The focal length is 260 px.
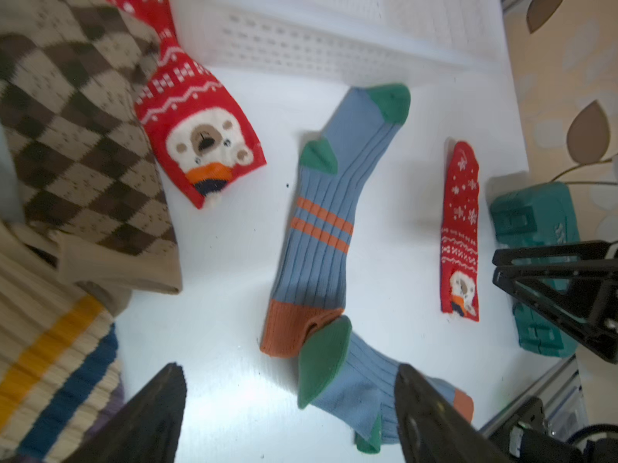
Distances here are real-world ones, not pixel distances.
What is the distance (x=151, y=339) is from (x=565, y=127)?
30.98 inches

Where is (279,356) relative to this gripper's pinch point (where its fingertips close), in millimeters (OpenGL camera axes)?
(-18, -47, -119)

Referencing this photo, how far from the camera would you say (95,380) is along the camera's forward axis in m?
0.136

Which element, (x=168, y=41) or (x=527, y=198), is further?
(x=527, y=198)

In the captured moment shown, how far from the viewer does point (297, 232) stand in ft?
0.779

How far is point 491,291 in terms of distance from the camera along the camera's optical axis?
426 millimetres

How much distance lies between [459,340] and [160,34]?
1.476 feet

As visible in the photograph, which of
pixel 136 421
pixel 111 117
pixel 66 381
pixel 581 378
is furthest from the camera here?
pixel 581 378

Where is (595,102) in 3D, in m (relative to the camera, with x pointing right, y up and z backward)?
(0.540, 0.230, -0.535)

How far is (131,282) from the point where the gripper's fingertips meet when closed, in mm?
113

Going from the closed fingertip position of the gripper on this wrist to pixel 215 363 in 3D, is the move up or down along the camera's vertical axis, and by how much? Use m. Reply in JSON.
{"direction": "down", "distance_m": 0.044}

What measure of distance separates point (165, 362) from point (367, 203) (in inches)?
9.43

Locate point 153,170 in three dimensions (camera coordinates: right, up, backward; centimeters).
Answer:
(-11.3, 4.1, -17.9)

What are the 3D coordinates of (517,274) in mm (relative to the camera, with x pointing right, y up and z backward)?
(183, -36, -246)

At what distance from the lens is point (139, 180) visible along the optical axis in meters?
0.172

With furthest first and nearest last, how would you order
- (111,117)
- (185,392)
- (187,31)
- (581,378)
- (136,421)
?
(581,378) > (187,31) > (111,117) > (185,392) > (136,421)

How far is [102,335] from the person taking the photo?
143mm

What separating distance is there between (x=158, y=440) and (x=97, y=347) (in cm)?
9.7

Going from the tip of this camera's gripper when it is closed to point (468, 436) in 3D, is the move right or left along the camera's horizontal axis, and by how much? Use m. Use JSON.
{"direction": "right", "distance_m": 0.046}

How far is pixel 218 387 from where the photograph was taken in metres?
0.191

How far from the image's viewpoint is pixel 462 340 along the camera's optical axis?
37.0 centimetres

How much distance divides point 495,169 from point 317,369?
481 mm

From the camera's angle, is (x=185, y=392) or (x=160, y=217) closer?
(x=185, y=392)

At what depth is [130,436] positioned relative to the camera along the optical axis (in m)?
0.061

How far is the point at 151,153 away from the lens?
0.580 feet

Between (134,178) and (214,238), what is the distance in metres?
0.068

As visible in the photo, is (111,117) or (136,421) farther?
(111,117)
